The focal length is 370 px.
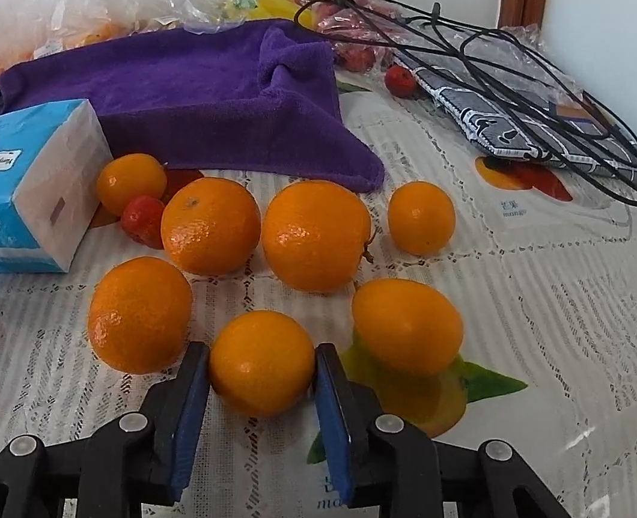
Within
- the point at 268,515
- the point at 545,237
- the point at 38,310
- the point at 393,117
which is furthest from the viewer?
the point at 393,117

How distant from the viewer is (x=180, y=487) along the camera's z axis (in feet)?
0.208

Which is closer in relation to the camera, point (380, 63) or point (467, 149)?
point (467, 149)

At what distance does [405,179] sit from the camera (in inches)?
8.17

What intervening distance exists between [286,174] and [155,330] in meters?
0.121

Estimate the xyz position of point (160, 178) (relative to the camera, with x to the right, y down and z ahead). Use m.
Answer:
(-0.078, -0.041, 0.171)

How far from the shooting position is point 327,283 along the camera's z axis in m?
0.136

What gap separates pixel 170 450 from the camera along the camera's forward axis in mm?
65

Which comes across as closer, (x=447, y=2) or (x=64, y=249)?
(x=64, y=249)

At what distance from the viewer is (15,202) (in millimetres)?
108

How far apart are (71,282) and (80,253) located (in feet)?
0.061

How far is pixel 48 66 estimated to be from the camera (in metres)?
0.299

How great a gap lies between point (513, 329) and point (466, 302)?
0.026 m

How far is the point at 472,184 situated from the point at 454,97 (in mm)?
87

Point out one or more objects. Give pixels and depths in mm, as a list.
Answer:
- patterned pouch (482, 120): 224 mm
- larger orange (140, 313): 105 mm
- small red fruit (143, 220): 152 mm

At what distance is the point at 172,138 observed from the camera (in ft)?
0.618

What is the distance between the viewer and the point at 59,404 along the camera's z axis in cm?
10.7

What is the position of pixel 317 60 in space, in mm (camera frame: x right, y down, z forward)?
(3, -132, 224)
